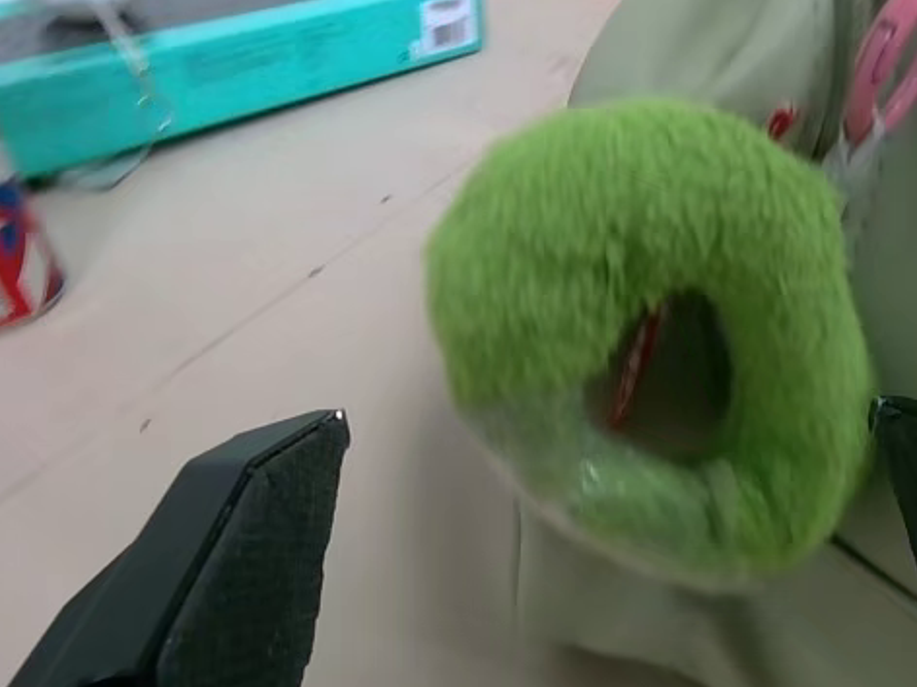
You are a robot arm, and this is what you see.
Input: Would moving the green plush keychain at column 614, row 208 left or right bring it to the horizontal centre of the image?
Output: left
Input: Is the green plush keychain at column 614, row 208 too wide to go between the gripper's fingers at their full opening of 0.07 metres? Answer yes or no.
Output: no
